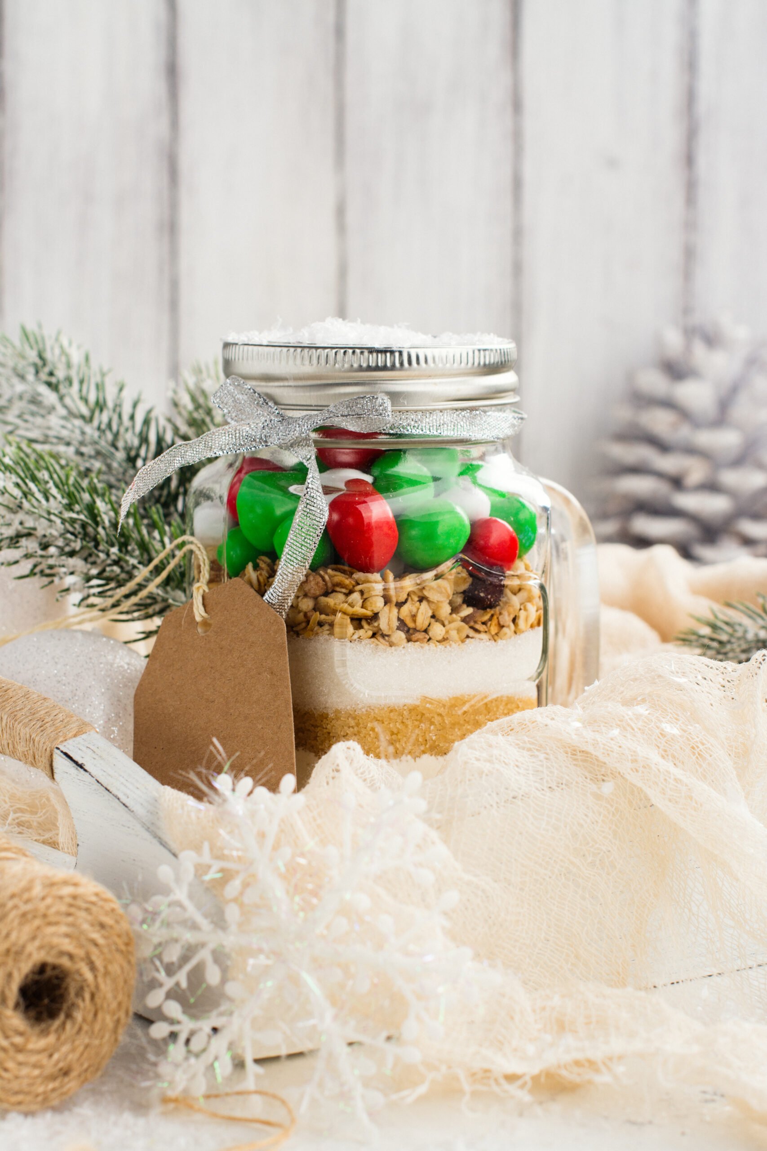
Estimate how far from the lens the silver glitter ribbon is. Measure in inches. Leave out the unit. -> 15.5
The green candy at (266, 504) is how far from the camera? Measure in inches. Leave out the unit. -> 15.4
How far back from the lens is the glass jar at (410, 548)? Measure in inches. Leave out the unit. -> 15.1
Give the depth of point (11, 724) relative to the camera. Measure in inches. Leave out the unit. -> 14.5
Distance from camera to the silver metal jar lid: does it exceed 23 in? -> No
